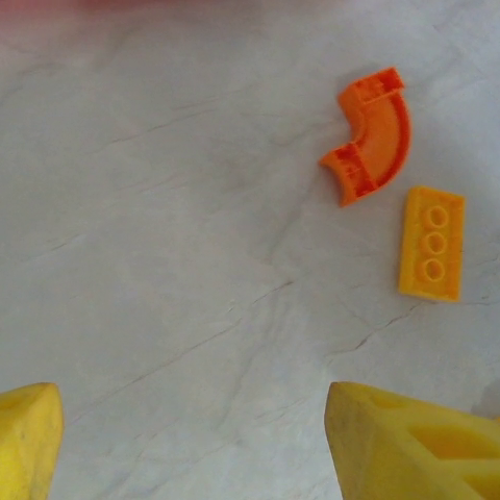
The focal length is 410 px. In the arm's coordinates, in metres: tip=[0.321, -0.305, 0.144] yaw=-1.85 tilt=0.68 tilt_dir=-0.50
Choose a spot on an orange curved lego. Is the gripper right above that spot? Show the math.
Orange curved lego: at (366, 164)
Going straight down, the gripper lands at: (149, 368)
Gap right in the picture ~ 0.118 m
Gap up in the picture ~ 0.110 m
Picture right, in the arm's axes = (cos(yaw), sin(yaw)) = (cos(-1.85), sin(-1.85)) = (-0.276, -0.961)
Picture up, in the arm's axes = (-sin(yaw), cos(yaw)) = (0.961, -0.276)
Move = gap right * picture right + gap up * picture up = 0.118 * (-0.276, -0.961) + 0.110 * (0.961, -0.276) = (0.073, -0.144) m
New position = tip + move = (0.321, -0.305) + (0.073, -0.144) = (0.394, -0.449) m
Length of the move = sqrt(0.073**2 + (-0.144)**2) = 0.161 m
Lined up (within 0.02 m)? 0.161 >= 0.02, so no
